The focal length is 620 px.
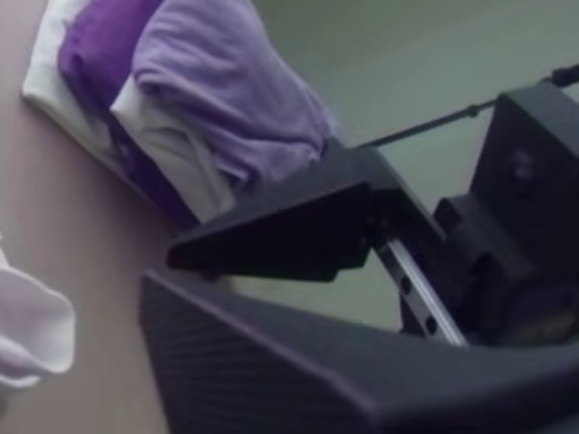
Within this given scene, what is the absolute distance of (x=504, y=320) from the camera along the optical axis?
20.2 cm

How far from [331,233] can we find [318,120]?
0.377 meters

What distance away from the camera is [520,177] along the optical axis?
20.0 centimetres

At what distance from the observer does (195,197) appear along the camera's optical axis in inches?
20.62

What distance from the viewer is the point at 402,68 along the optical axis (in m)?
1.837

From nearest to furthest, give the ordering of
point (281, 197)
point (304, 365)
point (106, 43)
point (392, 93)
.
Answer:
point (304, 365)
point (281, 197)
point (106, 43)
point (392, 93)

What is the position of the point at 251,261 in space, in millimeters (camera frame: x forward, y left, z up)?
(224, 14, -16)

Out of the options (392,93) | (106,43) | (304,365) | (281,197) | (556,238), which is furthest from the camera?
(392,93)

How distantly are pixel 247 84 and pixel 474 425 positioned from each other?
1.503 feet

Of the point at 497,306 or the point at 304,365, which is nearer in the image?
the point at 304,365

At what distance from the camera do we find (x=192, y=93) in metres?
0.444

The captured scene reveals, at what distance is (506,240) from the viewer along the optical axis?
0.207 metres

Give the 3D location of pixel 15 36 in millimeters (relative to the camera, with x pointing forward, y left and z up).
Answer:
(438, 213, 144)

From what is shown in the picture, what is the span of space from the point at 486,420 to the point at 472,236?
16.3 cm

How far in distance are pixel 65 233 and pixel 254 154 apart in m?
0.163

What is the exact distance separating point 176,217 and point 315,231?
1.158ft

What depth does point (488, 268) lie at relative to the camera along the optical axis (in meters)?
0.203

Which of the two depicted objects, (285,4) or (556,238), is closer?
(556,238)

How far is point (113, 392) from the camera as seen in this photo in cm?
46.4

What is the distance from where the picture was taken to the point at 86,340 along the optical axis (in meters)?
0.445

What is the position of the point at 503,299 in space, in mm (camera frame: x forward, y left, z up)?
(198, -74, -28)

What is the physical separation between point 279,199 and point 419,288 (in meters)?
0.061

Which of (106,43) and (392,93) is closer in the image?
(106,43)
